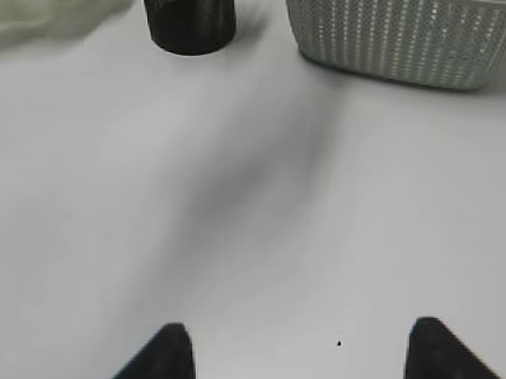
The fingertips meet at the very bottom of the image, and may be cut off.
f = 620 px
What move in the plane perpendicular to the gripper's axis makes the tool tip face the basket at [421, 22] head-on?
The gripper is lined up with the basket at [421, 22] once it moves 9.3 centimetres to the right and 3.0 centimetres up.
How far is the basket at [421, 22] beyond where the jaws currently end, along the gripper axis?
The forward offset of the basket at [421, 22] from the gripper's fingertips along the gripper's pointing direction is 37.8 centimetres.
